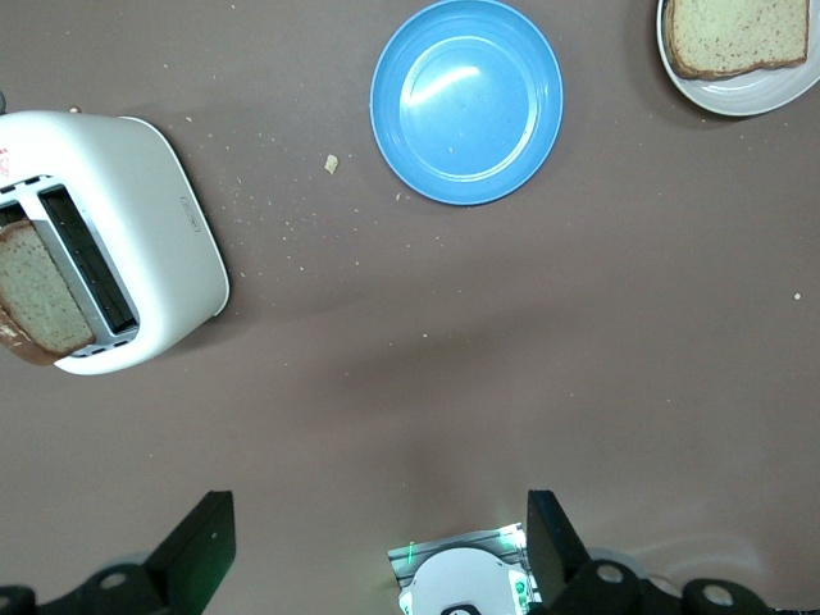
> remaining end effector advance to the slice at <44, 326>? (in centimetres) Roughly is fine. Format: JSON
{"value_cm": 22}
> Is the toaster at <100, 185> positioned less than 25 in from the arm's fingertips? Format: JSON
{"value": true}
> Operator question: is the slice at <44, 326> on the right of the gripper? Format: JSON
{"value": false}
